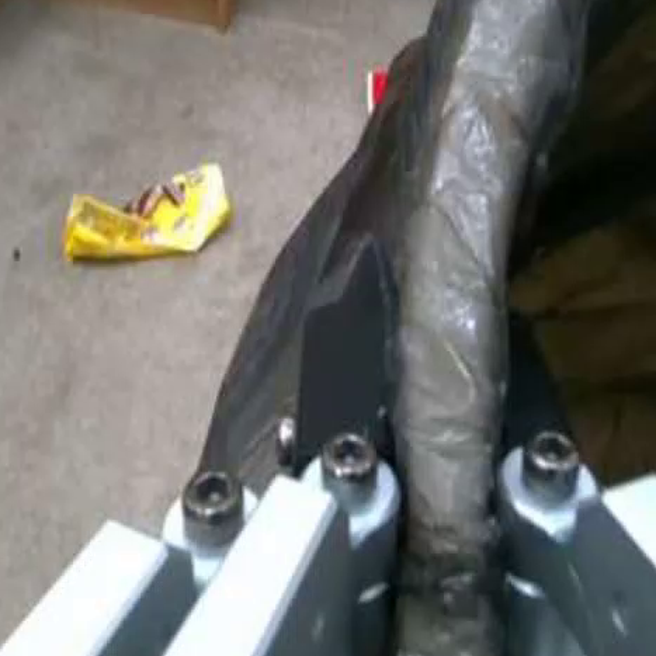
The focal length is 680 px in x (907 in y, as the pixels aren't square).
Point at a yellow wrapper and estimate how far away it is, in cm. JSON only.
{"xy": [101, 233], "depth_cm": 73.7}
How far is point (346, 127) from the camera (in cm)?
97.8
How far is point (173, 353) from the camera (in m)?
0.69
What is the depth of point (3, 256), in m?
0.74
